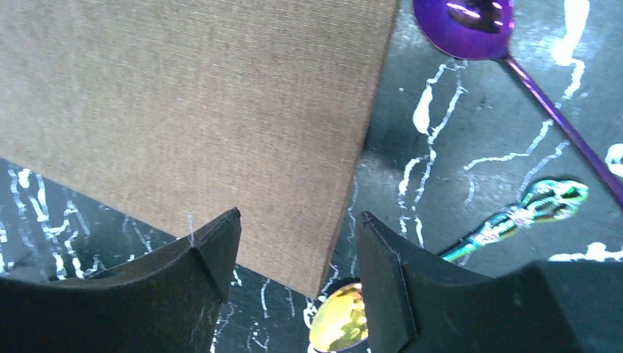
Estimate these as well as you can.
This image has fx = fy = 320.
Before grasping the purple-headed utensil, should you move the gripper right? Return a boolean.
True
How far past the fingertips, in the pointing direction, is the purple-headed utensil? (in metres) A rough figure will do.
0.07 m.
